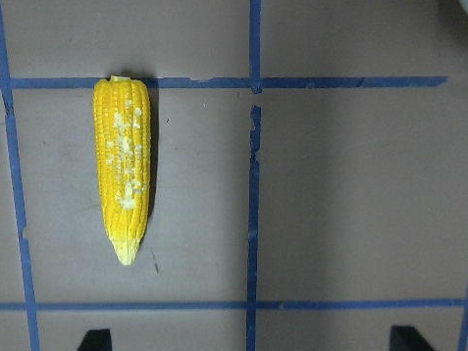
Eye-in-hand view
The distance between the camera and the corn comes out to 39.5 centimetres.
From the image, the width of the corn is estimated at 4.7 centimetres.
